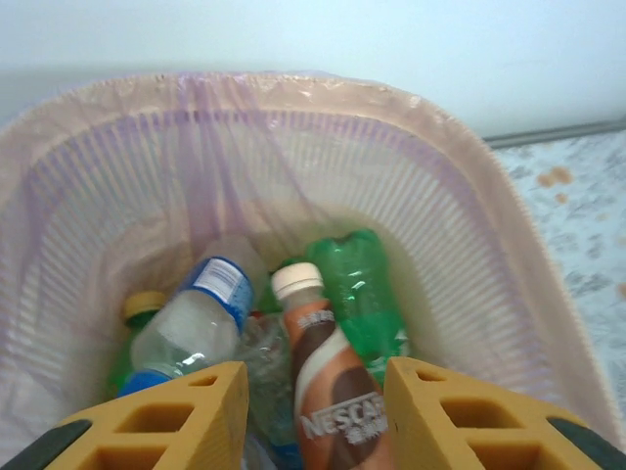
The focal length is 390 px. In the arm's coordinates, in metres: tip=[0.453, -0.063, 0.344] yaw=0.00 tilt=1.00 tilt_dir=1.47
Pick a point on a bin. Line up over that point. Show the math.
Bin: at (469, 224)
Where the gripper would land: (276, 434)
Gap right in the image ≈ 0.098 m
Gap up in the image ≈ 0.097 m
Image right, in the arm's axes = (cos(yaw), sin(yaw)) = (cos(0.00), sin(0.00)) = (1.000, 0.000)
Image up, in the arm's axes = (-sin(yaw), cos(yaw)) = (0.000, 1.000)
Move = gap right * image right + gap up * image up = 0.098 * (1.000, 0.000) + 0.097 * (0.000, 1.000) = (0.098, 0.097) m
New position = tip + move = (0.453, -0.063) + (0.098, 0.097) = (0.551, 0.034) m
Distance to move = sqrt(0.098^2 + 0.097^2) = 0.138 m
Lined up to begin with (within 0.02 m)? 0.138 >= 0.02, so no
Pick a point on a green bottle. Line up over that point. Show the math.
Green bottle: at (361, 284)
Where the gripper would land: (276, 434)
Gap right in the image ≈ 0.055 m
Gap up in the image ≈ 0.094 m
Image right, in the arm's axes = (cos(yaw), sin(yaw)) = (cos(0.00), sin(0.00)) = (1.000, 0.000)
Image up, in the arm's axes = (-sin(yaw), cos(yaw)) = (0.000, 1.000)
Move = gap right * image right + gap up * image up = 0.055 * (1.000, 0.000) + 0.094 * (0.000, 1.000) = (0.055, 0.094) m
New position = tip + move = (0.453, -0.063) + (0.055, 0.094) = (0.508, 0.031) m
Distance to move = sqrt(0.055^2 + 0.094^2) = 0.109 m
Lined up to begin with (within 0.02 m)? 0.109 >= 0.02, so no
